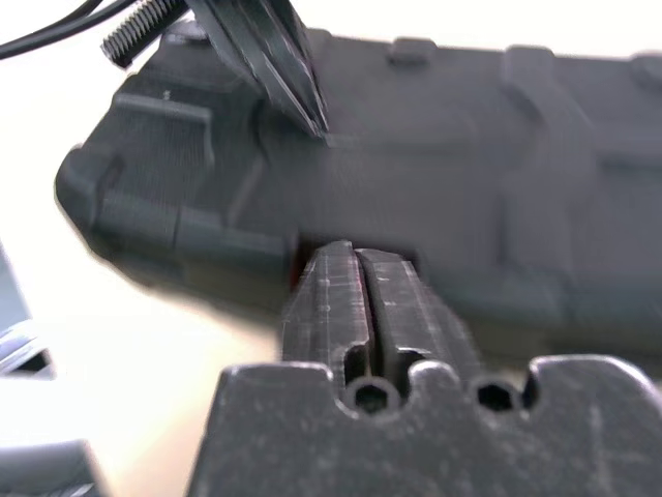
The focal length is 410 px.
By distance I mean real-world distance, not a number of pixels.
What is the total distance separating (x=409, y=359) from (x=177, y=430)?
0.410 ft

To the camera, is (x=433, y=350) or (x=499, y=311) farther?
(x=499, y=311)

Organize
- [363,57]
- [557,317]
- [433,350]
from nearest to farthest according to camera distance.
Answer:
[433,350]
[557,317]
[363,57]

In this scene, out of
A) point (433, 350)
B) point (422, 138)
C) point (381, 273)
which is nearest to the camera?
point (433, 350)

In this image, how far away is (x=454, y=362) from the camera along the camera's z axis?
0.062 meters

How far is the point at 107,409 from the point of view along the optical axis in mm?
159

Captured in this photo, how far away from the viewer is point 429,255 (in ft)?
0.375

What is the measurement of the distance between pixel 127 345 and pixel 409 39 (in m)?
0.176

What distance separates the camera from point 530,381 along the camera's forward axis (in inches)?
2.20

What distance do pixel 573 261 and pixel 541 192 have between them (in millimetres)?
23

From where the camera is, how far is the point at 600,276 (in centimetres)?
11.3

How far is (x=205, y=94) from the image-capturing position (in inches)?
6.27

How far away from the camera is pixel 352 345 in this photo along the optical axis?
0.205 feet

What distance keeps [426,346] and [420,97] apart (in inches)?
4.50

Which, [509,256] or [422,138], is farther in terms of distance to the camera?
[422,138]

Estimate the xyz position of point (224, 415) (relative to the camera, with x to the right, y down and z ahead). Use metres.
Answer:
(-0.013, 0.020, 0.049)

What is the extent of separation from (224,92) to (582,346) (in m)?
0.147

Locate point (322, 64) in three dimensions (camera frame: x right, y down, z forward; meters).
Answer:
(-0.003, -0.073, 0.166)

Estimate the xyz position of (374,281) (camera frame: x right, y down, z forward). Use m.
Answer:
(0.009, 0.007, 0.080)

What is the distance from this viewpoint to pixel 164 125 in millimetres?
148

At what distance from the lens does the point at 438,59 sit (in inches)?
6.50

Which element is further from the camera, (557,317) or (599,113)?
(599,113)
